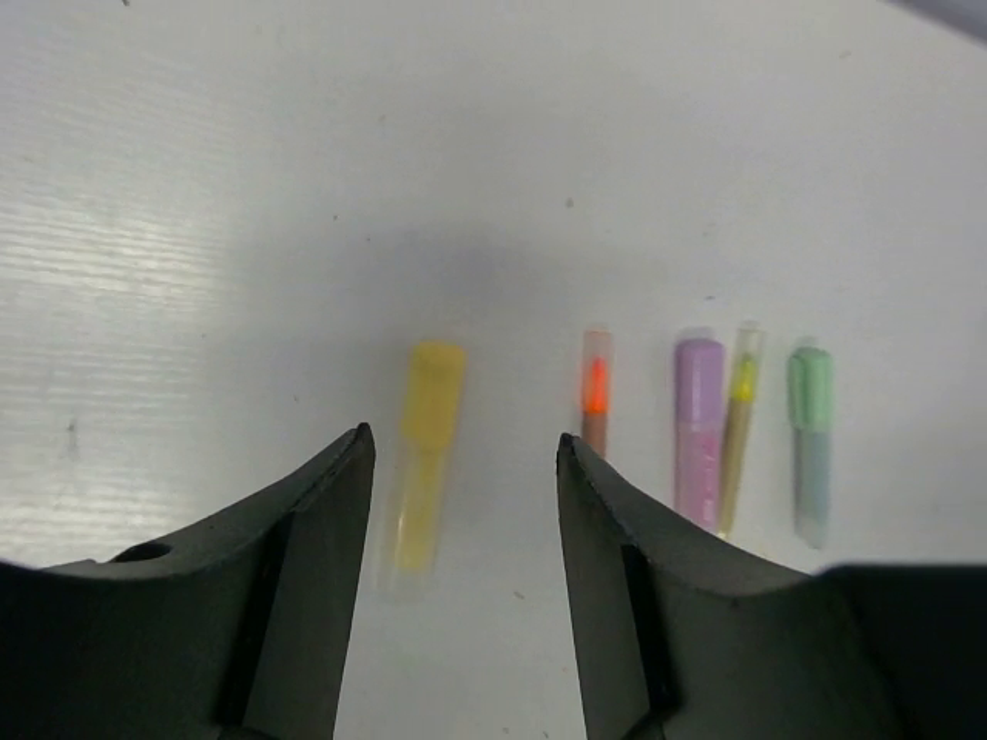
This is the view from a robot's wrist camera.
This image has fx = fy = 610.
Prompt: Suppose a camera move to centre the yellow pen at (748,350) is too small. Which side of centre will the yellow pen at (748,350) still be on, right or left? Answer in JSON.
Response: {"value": "right"}

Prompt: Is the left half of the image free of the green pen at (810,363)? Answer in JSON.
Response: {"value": "yes"}

